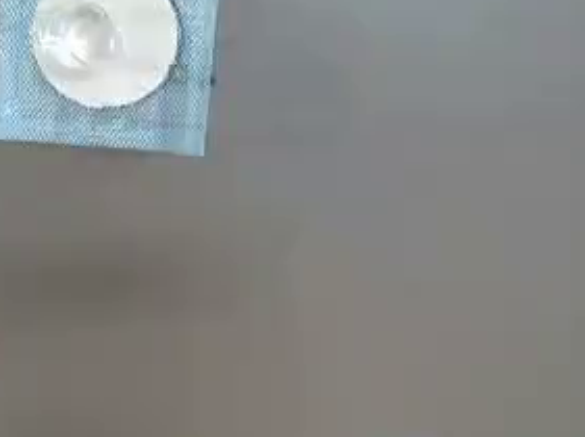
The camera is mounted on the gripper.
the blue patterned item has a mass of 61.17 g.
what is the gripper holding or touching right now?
nothing that can be seen

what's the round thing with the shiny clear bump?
it's a white disc with a clear, shiny dome on it, though i can't tell exactly what it's for.

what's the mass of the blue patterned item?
the blue patterned item has a mass of 61.17 g.

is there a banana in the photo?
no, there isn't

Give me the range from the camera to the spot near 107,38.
about 0.444 meters

